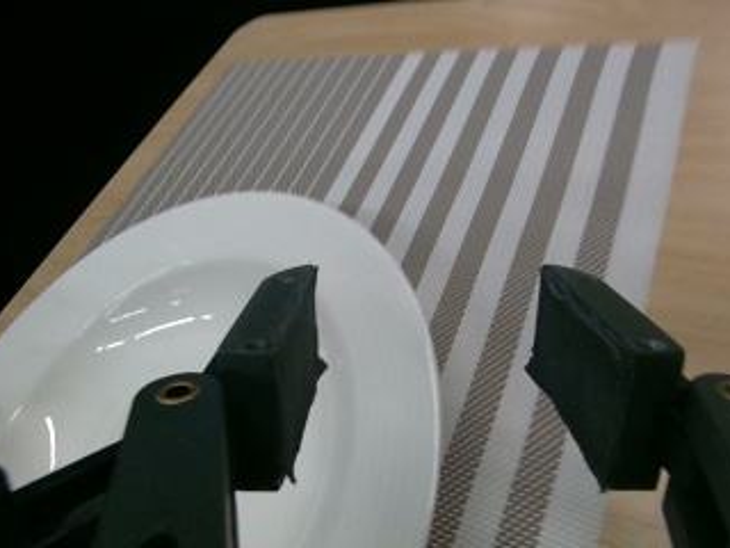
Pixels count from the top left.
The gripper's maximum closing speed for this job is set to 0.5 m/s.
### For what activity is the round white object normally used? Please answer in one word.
Dining

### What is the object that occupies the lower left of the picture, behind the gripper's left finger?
It is a white plate.

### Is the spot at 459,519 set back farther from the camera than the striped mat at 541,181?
No.

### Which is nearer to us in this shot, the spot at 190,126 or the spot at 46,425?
The spot at 46,425.

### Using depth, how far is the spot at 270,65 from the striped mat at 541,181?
22.5 cm.

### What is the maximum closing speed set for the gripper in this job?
The maximum closing speed is set to 0.5 m/s.

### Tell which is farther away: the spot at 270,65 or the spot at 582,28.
The spot at 270,65.

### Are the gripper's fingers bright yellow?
No, the gripper's fingers are black.

